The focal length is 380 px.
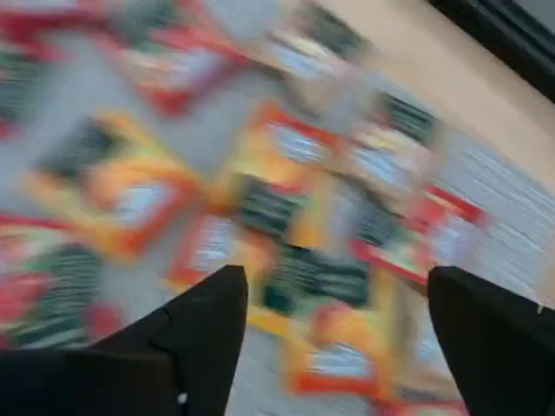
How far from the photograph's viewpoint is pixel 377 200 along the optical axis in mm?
227

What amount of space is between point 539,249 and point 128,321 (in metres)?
0.256

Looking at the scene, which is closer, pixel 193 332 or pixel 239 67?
pixel 193 332

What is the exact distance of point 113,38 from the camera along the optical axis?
23.4 centimetres

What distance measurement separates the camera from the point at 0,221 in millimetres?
207

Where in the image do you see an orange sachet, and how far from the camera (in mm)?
[311, 272], 216 mm

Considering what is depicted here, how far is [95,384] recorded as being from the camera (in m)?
0.041

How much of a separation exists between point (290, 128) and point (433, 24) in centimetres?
13.8

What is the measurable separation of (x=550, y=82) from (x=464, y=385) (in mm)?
263

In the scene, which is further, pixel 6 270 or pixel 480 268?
pixel 480 268

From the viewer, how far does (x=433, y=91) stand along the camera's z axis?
0.251 metres

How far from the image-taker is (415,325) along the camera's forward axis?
0.216 metres

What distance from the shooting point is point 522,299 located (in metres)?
0.076

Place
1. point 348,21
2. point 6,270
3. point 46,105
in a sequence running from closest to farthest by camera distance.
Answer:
point 6,270 < point 46,105 < point 348,21

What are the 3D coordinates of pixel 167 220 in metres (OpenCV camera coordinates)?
(-0.061, 0.007, 0.213)

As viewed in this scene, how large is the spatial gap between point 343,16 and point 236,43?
7.8cm

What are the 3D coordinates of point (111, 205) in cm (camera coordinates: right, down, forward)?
(-9.1, -0.2, 21.1)

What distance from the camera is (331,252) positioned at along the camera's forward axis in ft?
0.721
